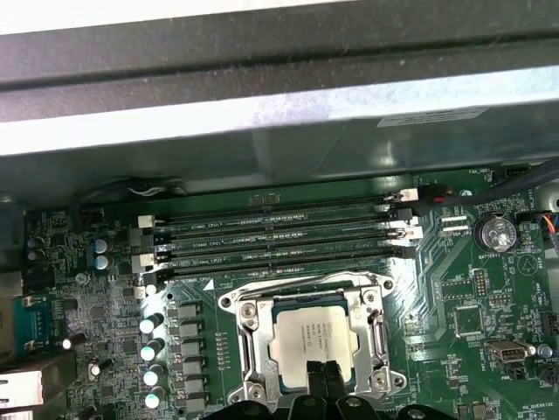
- What distance separates the small capacitors seen at column 152, row 351 from the camera? Round it.
- 19 cm
- What distance separates the green motherboard seen at column 476, row 297 from the camera? Round it.
- 20 cm
- What distance separates the cpu cover seen at column 250, row 337 from the camera? Round it.
- 19 cm
- What distance separates the spot at column 231, row 359 from the camera? Round it.
- 20 cm
